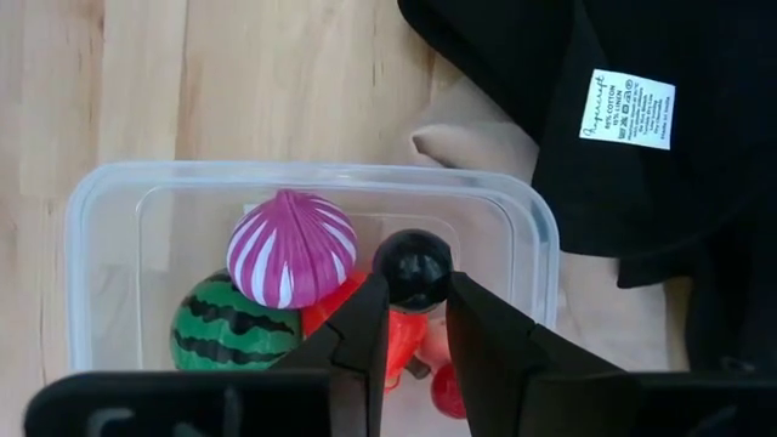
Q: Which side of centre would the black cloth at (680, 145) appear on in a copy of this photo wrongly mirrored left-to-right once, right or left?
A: left
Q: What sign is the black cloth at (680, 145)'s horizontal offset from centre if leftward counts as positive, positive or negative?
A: negative
